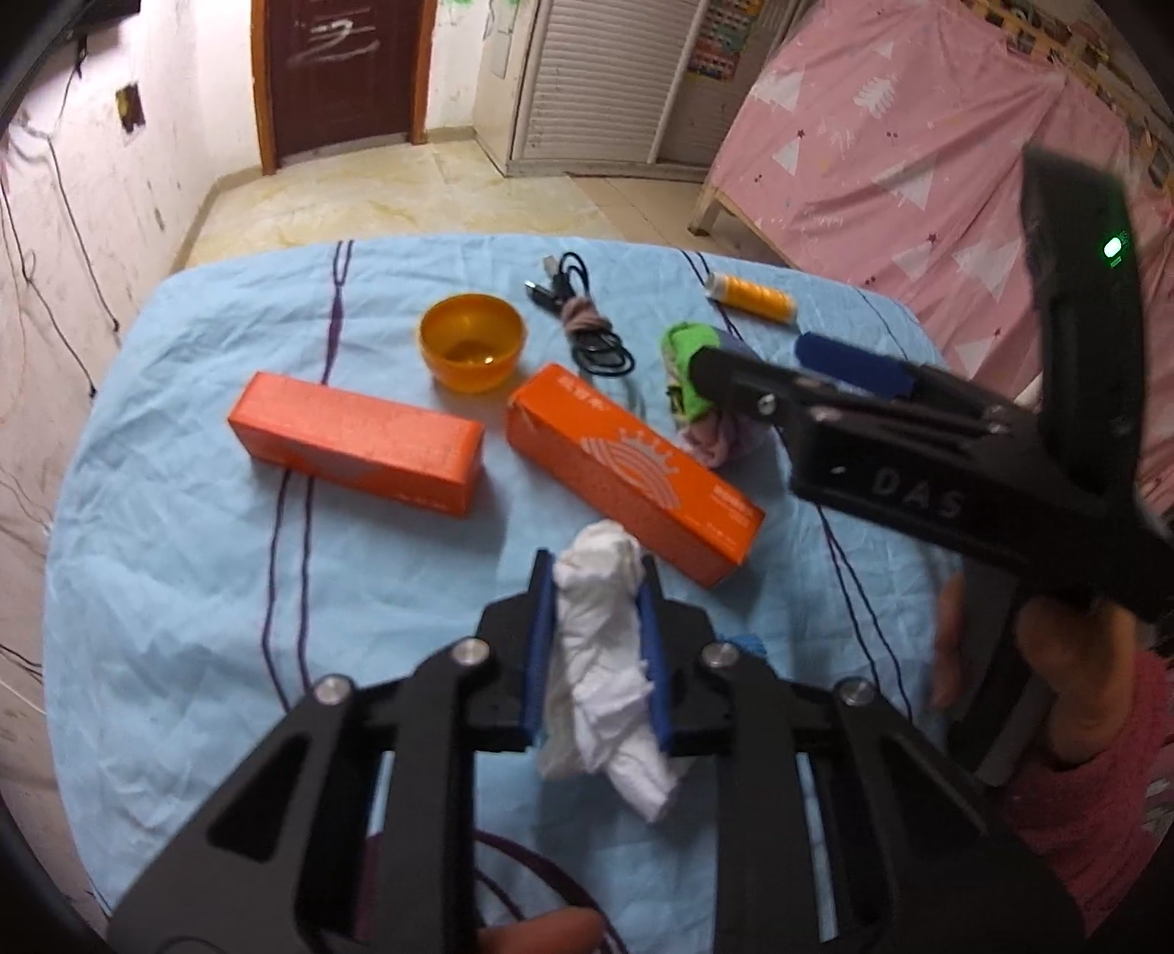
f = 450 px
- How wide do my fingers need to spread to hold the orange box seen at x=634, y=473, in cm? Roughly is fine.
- Approximately 3 centimeters.
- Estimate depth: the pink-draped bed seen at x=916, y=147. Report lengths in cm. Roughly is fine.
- 86 centimeters from the camera.
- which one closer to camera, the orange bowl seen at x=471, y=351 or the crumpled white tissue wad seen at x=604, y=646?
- I'd say the crumpled white tissue wad.
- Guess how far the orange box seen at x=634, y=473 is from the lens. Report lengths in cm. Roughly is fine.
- It's about 14 centimeters away.
